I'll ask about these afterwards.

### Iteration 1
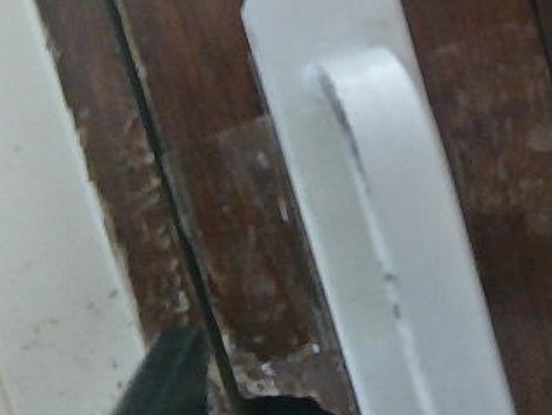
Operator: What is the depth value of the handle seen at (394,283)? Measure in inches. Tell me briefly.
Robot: About 5.0 in.
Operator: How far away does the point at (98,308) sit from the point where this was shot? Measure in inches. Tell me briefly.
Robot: The depth is 6.6 in.
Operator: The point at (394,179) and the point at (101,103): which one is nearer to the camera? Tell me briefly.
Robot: The point at (394,179) is in front.
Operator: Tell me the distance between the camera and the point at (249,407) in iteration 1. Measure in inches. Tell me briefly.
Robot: 6.6 in or so.

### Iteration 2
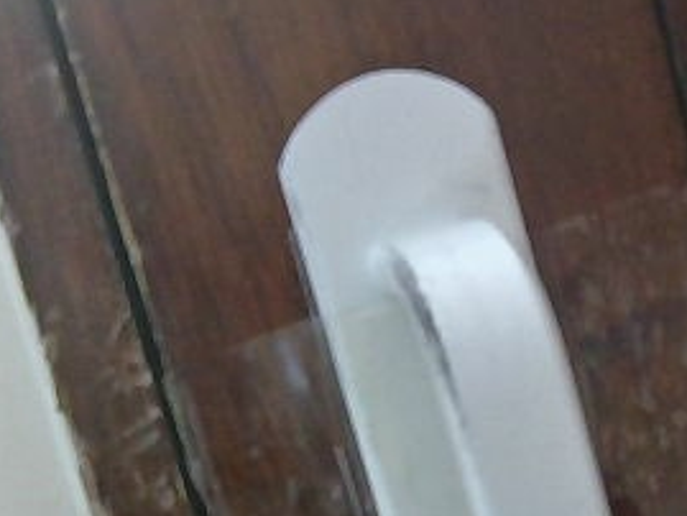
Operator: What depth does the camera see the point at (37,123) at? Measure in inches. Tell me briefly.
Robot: Depth: 6.3 in.
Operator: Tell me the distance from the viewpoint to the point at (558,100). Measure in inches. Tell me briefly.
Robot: The point at (558,100) sits about 6.5 in away.
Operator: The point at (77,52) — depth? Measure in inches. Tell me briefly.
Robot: 6.3 in.

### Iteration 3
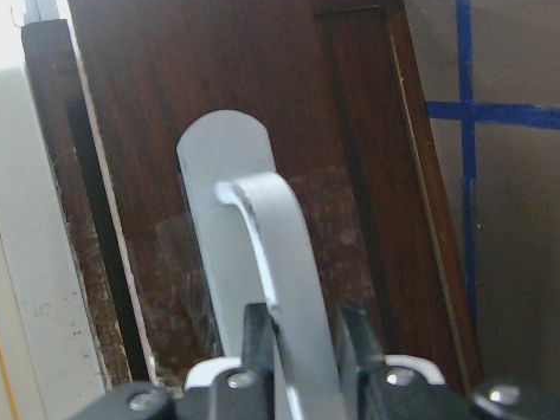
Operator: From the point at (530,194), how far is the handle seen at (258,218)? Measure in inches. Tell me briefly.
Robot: Approximately 6.9 in.
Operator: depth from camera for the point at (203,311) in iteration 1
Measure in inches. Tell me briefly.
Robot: I'd estimate 6.4 in.
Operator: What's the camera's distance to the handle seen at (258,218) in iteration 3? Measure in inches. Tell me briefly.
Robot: 5.7 in, roughly.
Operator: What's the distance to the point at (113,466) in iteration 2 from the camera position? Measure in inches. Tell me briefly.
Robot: Roughly 6.3 in from the viewpoint.
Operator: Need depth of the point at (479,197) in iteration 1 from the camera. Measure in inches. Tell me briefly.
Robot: Looks like 6.4 in.
